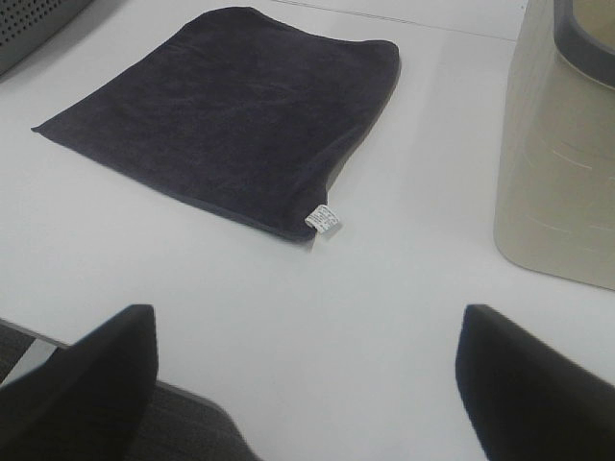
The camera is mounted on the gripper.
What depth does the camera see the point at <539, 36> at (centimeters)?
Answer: 37.7 cm
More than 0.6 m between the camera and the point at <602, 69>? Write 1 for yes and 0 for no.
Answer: 0
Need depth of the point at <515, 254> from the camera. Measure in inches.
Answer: 16.0 in
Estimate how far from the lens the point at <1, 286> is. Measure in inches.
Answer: 15.8 in
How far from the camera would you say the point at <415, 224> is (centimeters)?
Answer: 44.2 cm
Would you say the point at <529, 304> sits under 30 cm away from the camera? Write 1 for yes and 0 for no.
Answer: 0
